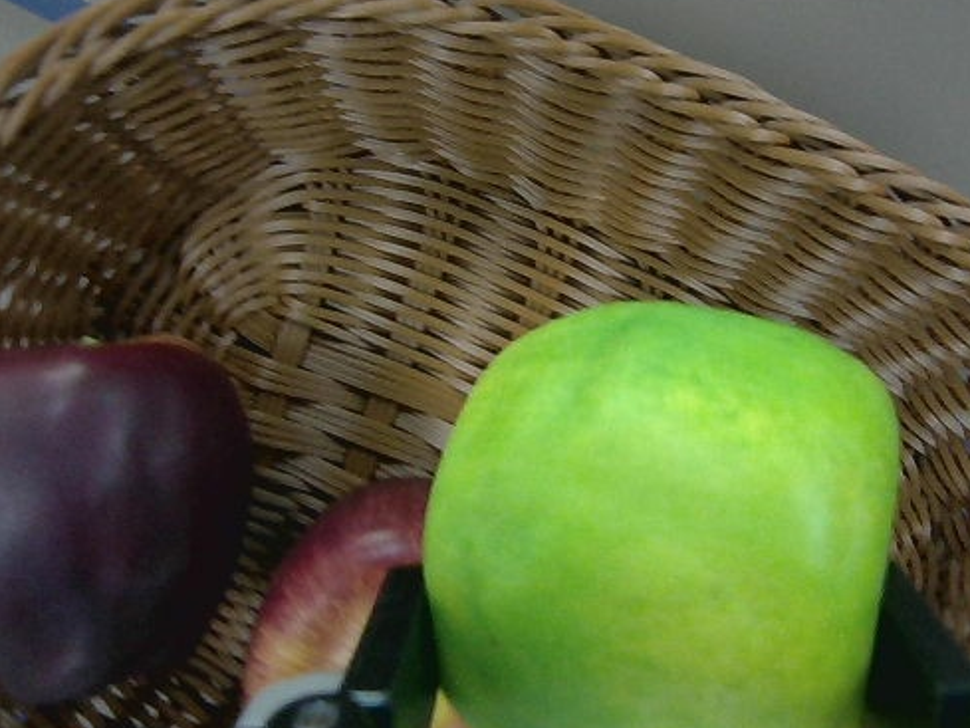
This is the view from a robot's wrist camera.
Input: Which way, and how far, should the hand shift sideways to be centered on the dark maroon apple at (94, 461) (centimetres)?
Output: left by 11.5cm
Input: What distance separates the dark maroon apple at (94, 461) from the camera (centimetres)?
Output: 19.8cm
Input: In the camera's picture, would you move the gripper up or down to point at the dark maroon apple at (94, 461)?
Output: up
